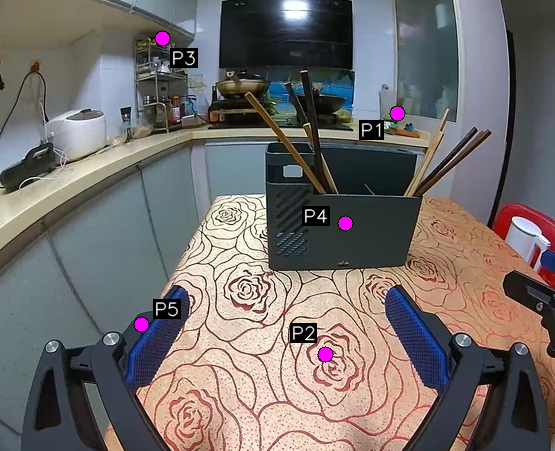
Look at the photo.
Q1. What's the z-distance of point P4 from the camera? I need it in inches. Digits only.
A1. 11.9

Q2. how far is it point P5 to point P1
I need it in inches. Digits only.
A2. 68.5

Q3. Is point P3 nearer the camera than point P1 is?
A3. Yes.

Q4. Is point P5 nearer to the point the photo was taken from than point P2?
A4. Yes.

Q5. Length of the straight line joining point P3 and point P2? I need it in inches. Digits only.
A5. 67.3

